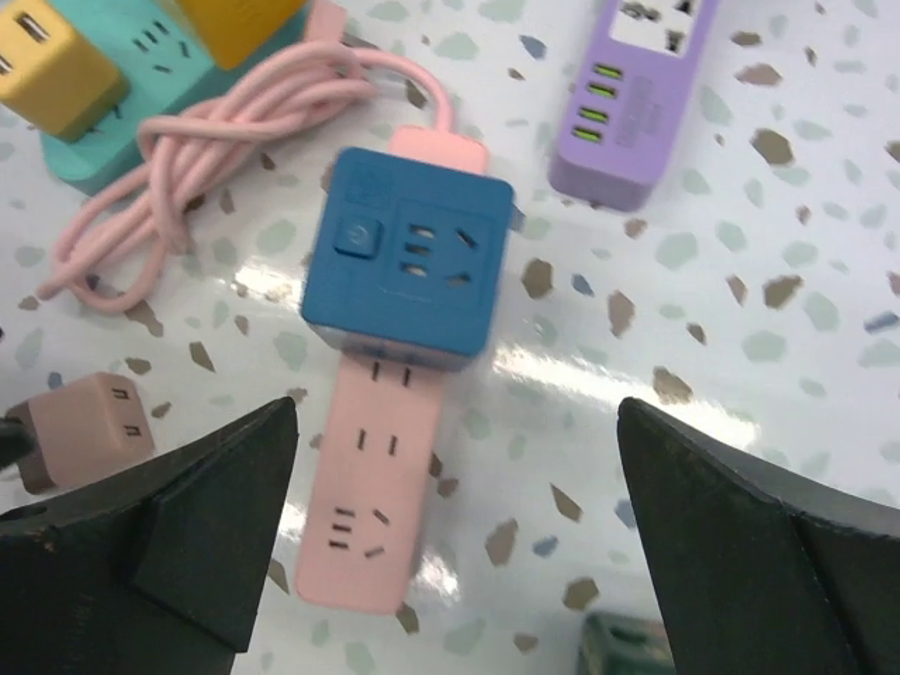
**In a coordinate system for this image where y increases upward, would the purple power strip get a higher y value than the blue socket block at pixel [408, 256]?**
yes

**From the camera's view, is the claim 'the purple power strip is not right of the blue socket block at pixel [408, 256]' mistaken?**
yes

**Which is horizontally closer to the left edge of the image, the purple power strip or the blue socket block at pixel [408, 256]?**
the blue socket block

